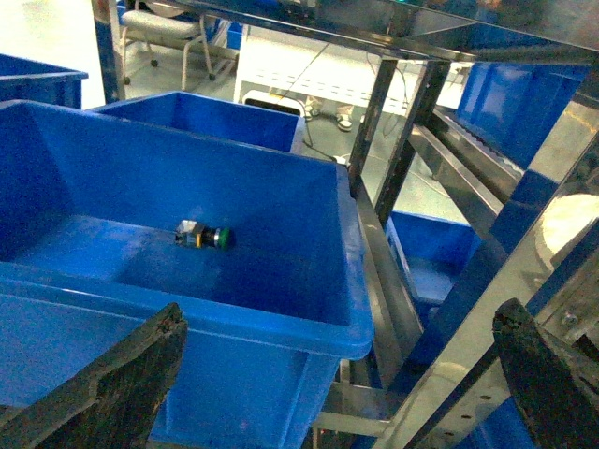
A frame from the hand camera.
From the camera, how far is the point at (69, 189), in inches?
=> Close to 23.1in.
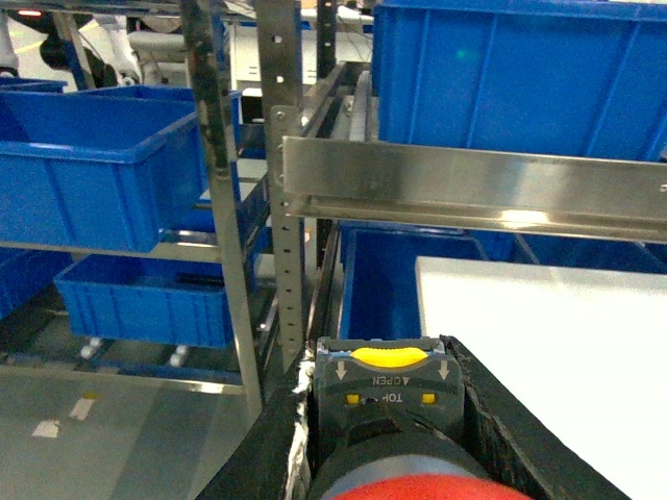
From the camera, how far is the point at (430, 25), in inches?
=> Close to 17.0in.
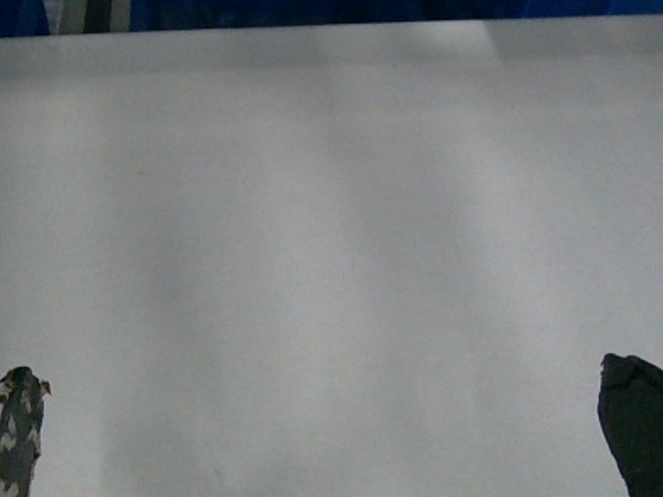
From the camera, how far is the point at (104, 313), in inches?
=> Close to 11.8in.
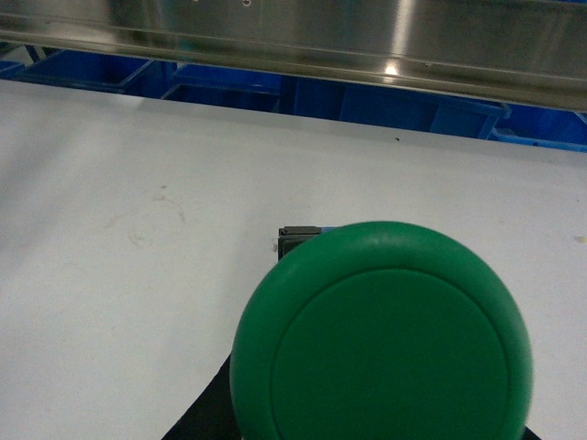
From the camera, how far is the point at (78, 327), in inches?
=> Close to 12.2in.
